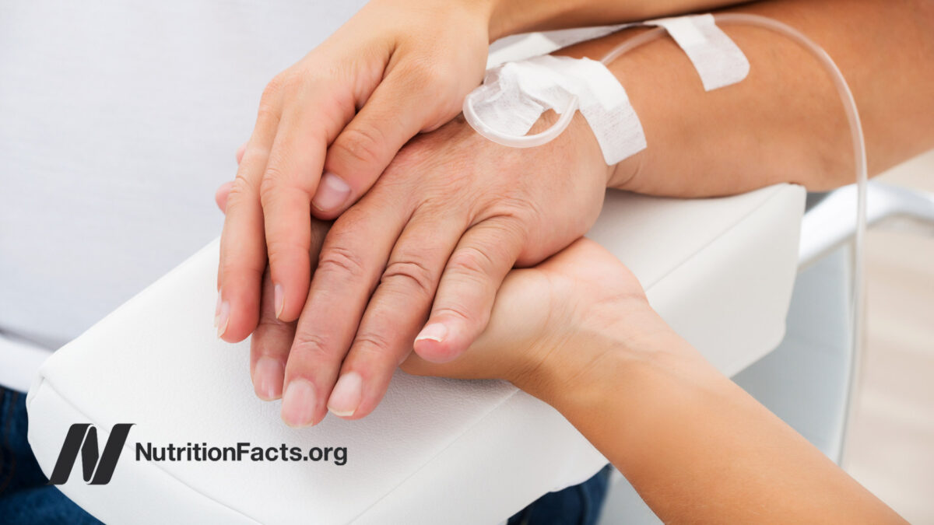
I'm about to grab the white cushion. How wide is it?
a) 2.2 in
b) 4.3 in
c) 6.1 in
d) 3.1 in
c) 6.1 in
